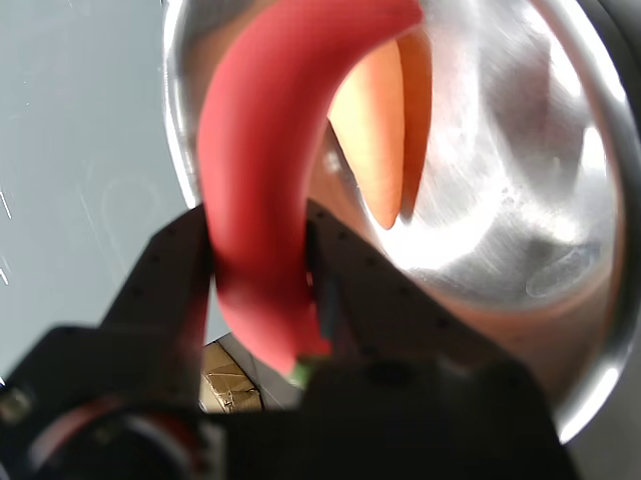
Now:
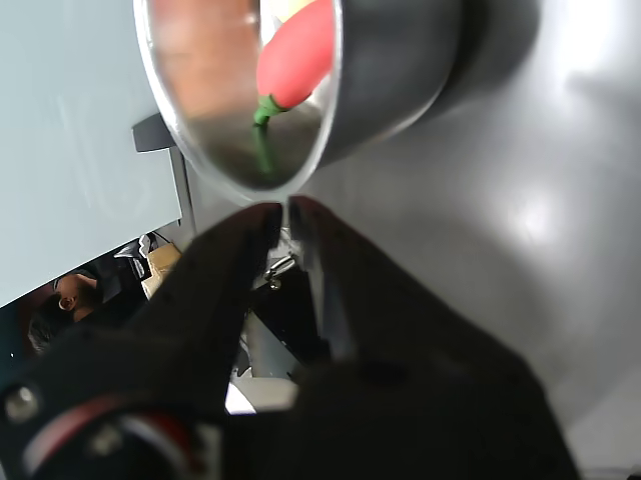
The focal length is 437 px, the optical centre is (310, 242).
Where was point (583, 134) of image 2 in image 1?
out of view
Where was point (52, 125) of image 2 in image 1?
[75, 245]
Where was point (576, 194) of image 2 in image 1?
out of view
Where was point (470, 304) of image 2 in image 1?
[581, 464]
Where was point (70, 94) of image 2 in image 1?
[92, 209]
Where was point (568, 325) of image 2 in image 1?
out of view
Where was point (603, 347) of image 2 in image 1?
out of view
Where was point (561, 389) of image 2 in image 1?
out of view
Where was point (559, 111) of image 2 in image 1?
out of view
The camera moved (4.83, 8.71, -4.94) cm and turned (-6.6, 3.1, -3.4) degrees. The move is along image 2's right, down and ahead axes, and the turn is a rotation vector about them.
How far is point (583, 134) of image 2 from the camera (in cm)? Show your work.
Same point in image 1: out of view, so can't triangulate
Estimated depth ≈ 16.0 cm
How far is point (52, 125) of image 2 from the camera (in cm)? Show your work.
Same point in image 1: (75, 245)
Lens distortion: too large to triangulate
Estimated depth ≈ 43.3 cm
